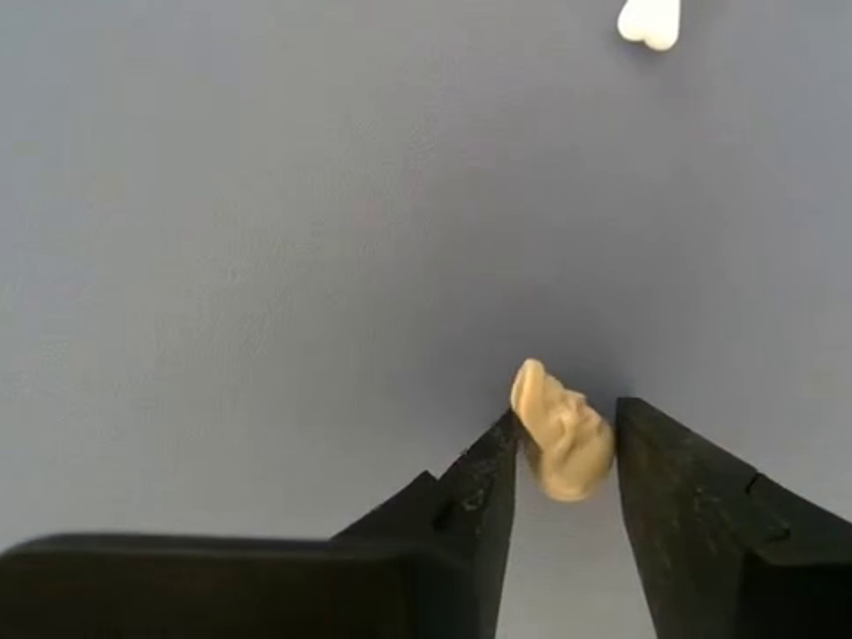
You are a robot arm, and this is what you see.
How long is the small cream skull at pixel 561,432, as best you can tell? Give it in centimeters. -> 2.6 cm
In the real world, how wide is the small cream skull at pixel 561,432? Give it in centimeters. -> 1.3 cm
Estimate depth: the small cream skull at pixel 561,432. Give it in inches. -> 3.8 in
